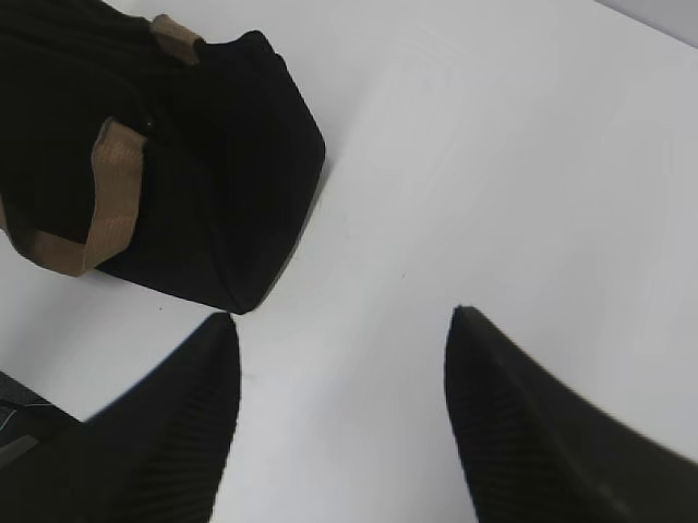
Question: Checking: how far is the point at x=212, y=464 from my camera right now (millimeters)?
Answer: Approximately 97 millimeters

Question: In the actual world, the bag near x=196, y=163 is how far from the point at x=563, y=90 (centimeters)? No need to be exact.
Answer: Approximately 33 centimeters

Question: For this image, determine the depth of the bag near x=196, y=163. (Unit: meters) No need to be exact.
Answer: Approximately 0.28 meters

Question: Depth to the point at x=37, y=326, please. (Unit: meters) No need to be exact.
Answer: Approximately 0.41 meters

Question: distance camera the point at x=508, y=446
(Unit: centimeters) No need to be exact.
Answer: Approximately 9 centimeters

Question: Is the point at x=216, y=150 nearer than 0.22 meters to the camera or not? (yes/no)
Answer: No

